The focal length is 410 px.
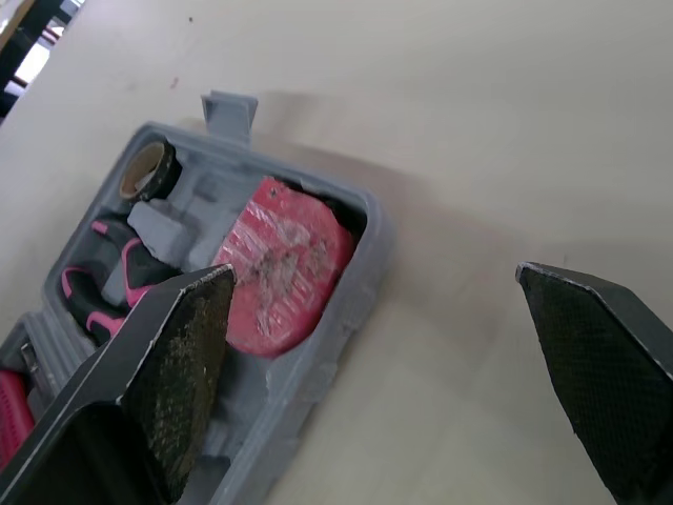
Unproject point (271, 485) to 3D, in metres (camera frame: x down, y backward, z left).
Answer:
(0.073, -0.127, 0.021)

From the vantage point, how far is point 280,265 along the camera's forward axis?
13.9cm

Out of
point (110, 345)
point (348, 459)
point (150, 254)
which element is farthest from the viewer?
point (150, 254)

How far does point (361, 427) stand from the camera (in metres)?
0.12

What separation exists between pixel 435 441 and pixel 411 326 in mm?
32

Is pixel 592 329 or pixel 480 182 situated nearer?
pixel 592 329

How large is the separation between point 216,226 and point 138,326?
12.0cm

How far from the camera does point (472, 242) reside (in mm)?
123

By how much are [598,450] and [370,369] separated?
0.07 meters

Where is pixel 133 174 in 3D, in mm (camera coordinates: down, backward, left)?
(-45, -235, 118)

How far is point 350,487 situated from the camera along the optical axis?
11.8cm

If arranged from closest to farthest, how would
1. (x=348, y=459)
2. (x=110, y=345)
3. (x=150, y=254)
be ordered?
(x=110, y=345), (x=348, y=459), (x=150, y=254)

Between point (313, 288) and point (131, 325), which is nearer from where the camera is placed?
point (131, 325)

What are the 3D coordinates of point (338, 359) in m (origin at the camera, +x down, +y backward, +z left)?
(0.033, -0.128, 0.000)

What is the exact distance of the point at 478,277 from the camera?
0.389 feet

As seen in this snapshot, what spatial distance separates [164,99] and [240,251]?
0.19 metres

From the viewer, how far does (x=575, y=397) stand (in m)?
0.08

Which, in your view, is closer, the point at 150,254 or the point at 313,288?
the point at 313,288

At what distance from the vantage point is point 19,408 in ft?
0.69

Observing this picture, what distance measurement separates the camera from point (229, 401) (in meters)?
0.14

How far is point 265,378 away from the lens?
140mm

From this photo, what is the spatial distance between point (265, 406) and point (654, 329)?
0.330 ft

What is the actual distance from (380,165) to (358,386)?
79 millimetres
